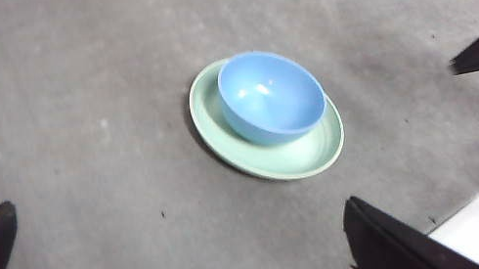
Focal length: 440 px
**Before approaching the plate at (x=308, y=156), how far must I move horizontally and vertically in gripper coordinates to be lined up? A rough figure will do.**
Shift 15 centimeters right and 18 centimeters down.

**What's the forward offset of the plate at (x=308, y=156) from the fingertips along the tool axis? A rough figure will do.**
Approximately 38 centimeters.

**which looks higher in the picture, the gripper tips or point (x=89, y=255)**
In the picture, the gripper tips appear higher than point (x=89, y=255).

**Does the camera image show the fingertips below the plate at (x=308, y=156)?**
Yes.

